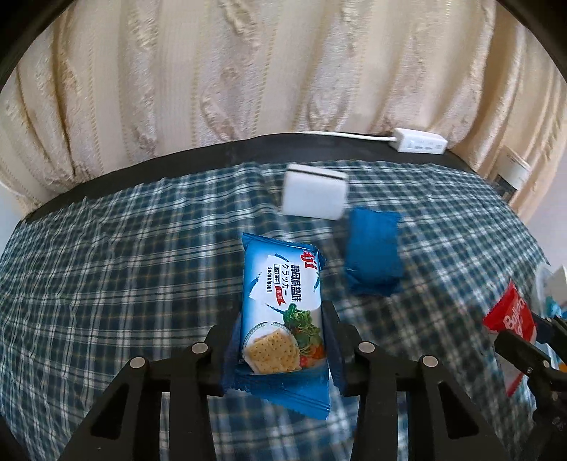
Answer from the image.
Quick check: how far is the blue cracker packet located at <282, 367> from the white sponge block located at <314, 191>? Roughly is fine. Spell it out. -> sixteen centimetres
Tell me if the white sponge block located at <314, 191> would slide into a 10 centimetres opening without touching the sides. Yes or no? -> yes
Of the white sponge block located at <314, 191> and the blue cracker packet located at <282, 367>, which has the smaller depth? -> the blue cracker packet
